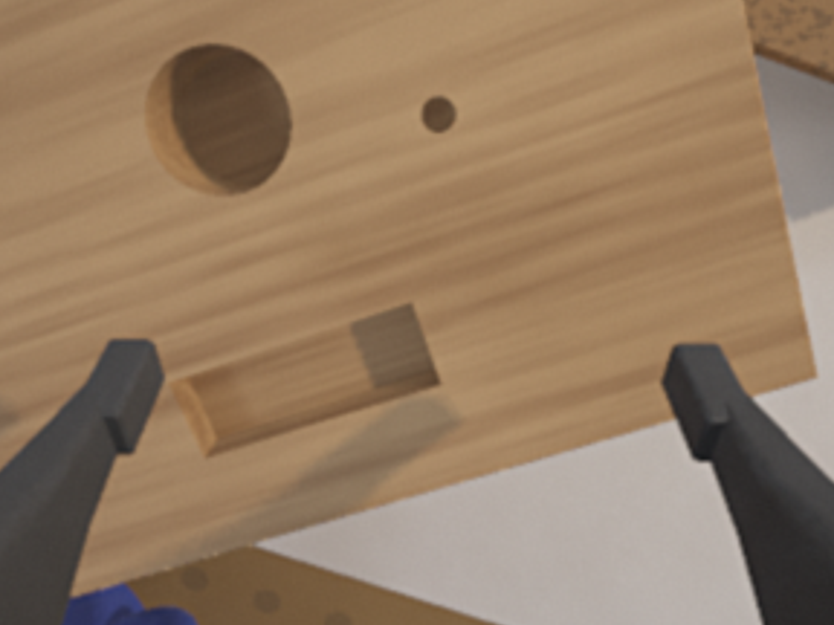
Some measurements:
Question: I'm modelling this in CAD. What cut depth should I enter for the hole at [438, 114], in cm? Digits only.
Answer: 0.5

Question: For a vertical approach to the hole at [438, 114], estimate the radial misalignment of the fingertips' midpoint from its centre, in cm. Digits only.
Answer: 3.6

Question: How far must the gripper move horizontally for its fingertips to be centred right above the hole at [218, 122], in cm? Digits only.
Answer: 4.9

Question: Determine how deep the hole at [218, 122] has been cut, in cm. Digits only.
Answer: 1.9

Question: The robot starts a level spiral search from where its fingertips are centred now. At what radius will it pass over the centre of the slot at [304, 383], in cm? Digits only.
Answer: 2.6

